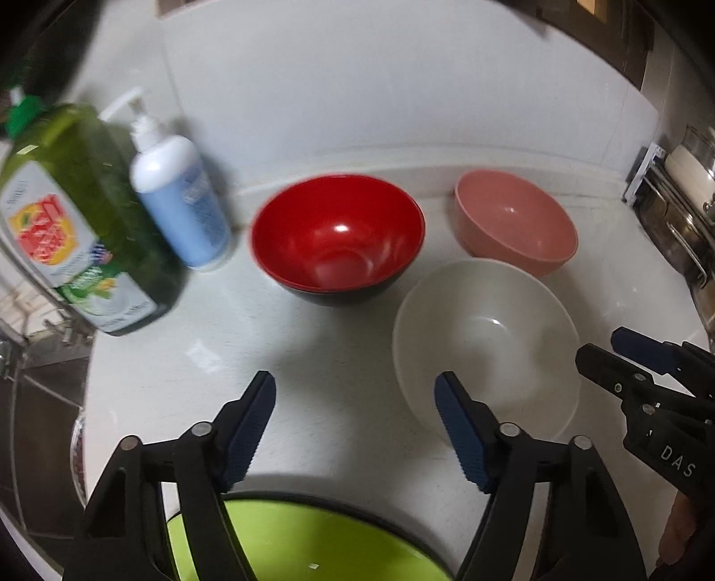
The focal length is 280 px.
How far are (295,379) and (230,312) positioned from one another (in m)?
0.079

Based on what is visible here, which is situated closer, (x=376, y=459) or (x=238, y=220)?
(x=376, y=459)

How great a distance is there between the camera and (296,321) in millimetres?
198

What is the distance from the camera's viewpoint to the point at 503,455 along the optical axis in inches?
2.43

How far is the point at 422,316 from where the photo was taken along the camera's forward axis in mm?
156

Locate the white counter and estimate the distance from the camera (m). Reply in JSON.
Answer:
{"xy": [313, 349], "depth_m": 0.186}

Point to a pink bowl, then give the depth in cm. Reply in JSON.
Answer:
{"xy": [515, 220], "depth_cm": 23.2}

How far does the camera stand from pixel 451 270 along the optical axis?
0.160 meters

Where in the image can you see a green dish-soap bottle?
(75, 215)

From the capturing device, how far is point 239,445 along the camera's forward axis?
70 millimetres

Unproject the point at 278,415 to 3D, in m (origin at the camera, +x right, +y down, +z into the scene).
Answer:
(-0.049, 0.071, 0.161)

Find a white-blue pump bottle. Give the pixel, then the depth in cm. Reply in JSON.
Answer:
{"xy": [178, 196], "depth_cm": 15.5}

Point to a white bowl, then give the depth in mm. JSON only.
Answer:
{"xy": [484, 344], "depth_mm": 181}

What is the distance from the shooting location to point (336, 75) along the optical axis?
0.532ft

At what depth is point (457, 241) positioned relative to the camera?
0.237 meters

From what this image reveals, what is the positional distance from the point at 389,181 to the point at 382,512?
0.272m

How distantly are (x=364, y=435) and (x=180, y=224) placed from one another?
199 mm

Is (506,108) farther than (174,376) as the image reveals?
Yes

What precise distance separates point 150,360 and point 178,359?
0.033 m

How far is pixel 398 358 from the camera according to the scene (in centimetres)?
12.9

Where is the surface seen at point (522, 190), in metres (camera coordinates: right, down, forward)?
(0.168, -0.113, 0.220)

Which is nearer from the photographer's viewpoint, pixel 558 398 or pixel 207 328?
pixel 558 398

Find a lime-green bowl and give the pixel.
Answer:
(293, 539)
